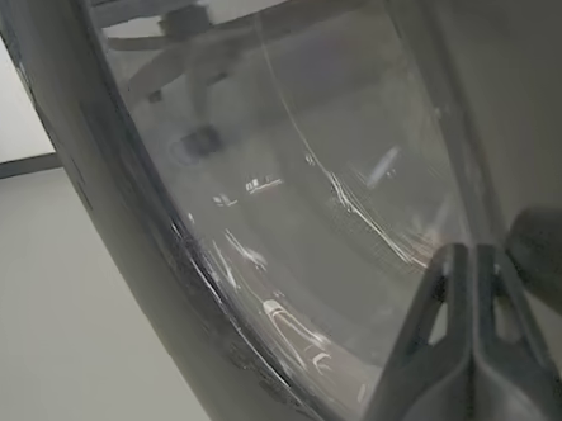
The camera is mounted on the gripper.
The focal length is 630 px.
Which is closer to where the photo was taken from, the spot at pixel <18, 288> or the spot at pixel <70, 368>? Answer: the spot at pixel <70, 368>
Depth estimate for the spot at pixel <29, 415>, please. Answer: 87.2 cm
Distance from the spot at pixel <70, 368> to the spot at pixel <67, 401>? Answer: 6.7 cm
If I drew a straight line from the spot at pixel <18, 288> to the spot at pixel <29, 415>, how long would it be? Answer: 35.1 cm
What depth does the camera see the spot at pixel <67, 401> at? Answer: 87.6 cm
